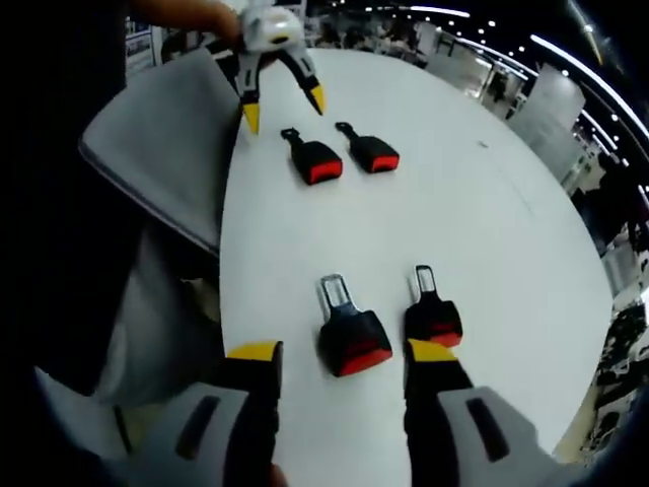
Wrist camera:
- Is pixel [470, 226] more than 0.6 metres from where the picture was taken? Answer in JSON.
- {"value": false}
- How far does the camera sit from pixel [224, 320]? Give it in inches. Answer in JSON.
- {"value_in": 6.7}
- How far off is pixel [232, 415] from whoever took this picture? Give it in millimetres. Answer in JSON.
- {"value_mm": 44}
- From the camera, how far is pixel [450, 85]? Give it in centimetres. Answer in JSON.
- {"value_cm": 93.1}
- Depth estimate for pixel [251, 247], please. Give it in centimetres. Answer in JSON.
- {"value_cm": 21.3}
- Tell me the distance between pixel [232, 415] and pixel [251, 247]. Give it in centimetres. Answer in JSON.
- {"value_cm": 18.4}
